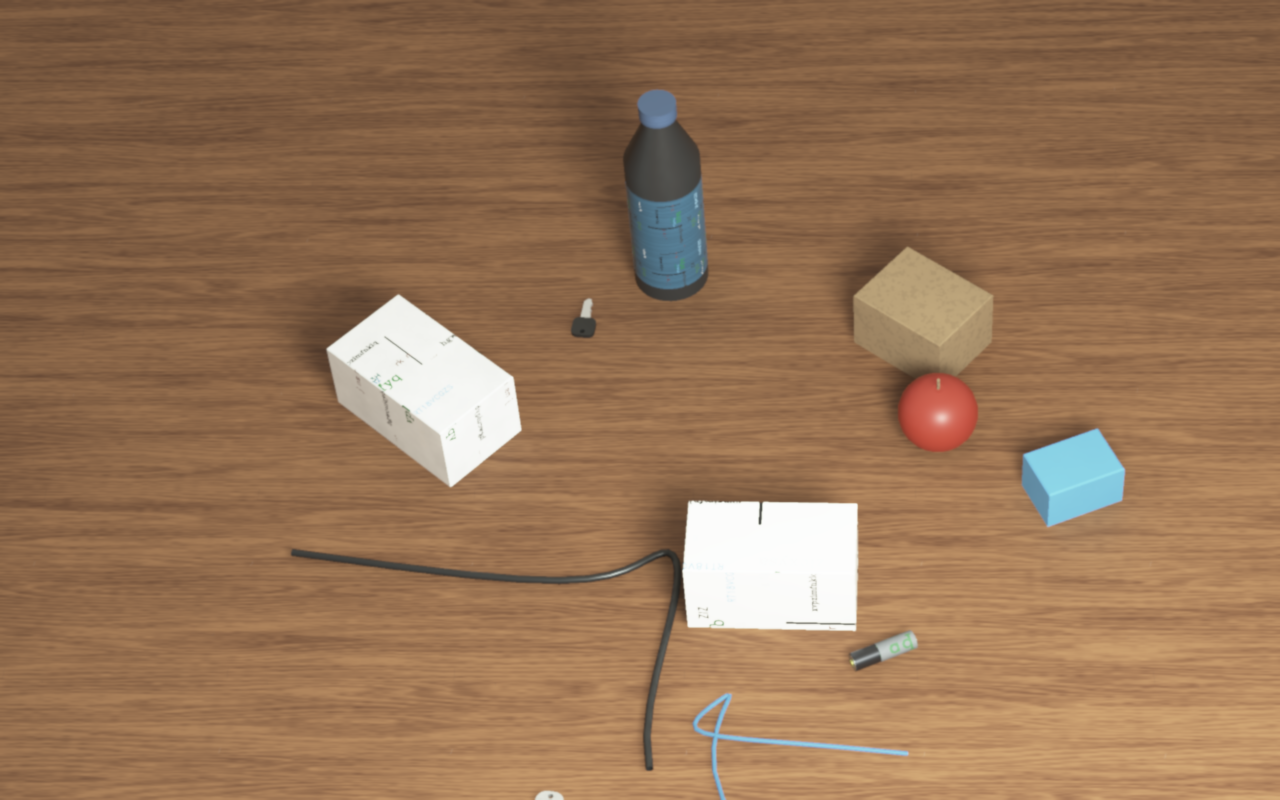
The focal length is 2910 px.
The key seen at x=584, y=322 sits 2.4 meters from the camera.
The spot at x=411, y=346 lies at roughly 2.3 meters from the camera.
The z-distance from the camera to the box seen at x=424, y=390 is 2.3 meters.
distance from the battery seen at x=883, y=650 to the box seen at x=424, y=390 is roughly 0.4 meters
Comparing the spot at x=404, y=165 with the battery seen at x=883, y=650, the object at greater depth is the spot at x=404, y=165.
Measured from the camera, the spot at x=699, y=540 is 2.1 meters away.
